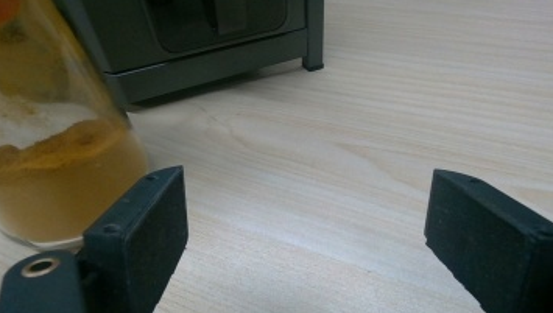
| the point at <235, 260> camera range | 135 millimeters. |
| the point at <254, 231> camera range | 145 millimeters. |
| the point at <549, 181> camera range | 156 millimeters. |
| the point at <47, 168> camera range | 118 millimeters. |
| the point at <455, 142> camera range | 180 millimeters. |
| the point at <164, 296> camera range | 124 millimeters. |
